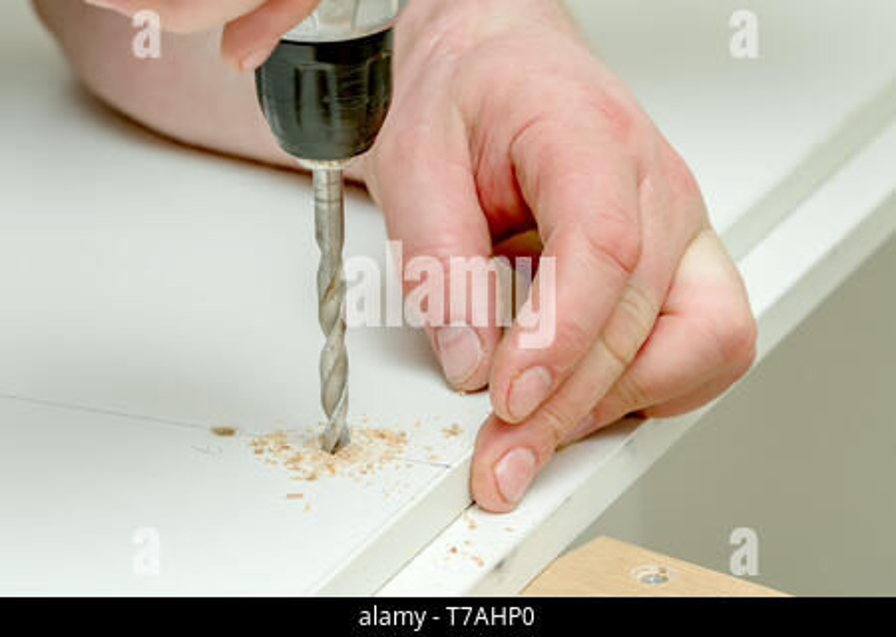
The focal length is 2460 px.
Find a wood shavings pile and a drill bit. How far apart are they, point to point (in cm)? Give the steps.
Wood shavings pile: pixel (331, 464), depth ~ 75.8 cm
Drill bit: pixel (331, 301), depth ~ 75.1 cm
Difference in the image plane ~ 5.0 cm
Depth difference = 75.8 - 75.1 = 0.7 cm
Distance = sqrt(difference in the image plane**2 + depth difference**2) = sqrt(5.0**2 + 0.7**2) = 5.0 cm
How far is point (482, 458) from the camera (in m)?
0.76
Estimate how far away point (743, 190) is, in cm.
91.4
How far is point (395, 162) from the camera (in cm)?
85.4
